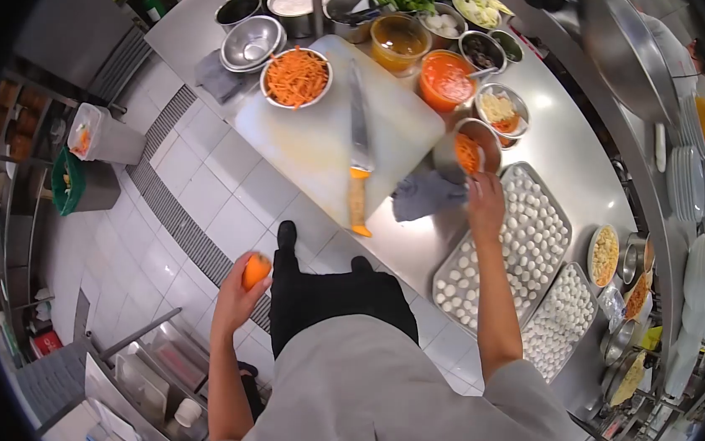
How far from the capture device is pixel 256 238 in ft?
4.53

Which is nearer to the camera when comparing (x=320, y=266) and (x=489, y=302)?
(x=489, y=302)

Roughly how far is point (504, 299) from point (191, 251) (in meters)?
1.53

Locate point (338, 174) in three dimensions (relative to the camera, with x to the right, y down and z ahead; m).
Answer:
(-0.029, -0.096, 0.540)

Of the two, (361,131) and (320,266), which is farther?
(320,266)

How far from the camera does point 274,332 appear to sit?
56.7 centimetres

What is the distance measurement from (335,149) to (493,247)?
0.38 meters

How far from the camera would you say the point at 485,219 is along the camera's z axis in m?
0.44

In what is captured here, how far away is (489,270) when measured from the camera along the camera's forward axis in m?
0.43

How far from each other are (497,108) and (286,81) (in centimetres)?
49.7

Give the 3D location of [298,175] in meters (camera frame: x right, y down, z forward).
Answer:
(-0.120, -0.099, 0.552)

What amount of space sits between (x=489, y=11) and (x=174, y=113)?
1.77 meters

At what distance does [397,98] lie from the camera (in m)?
0.54

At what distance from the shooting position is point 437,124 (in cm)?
54.4

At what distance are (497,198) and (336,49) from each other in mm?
503

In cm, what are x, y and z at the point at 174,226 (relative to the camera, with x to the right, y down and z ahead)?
(-109.2, 4.1, 130.5)

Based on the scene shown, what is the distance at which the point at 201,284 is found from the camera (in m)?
1.31

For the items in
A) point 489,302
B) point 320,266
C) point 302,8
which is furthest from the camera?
point 320,266

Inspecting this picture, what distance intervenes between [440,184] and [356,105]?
0.26 metres

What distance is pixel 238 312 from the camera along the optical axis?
0.38 meters

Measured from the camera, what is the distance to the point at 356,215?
524 mm

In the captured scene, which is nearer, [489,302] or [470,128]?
[489,302]

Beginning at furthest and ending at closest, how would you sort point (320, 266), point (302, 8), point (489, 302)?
point (320, 266) → point (302, 8) → point (489, 302)
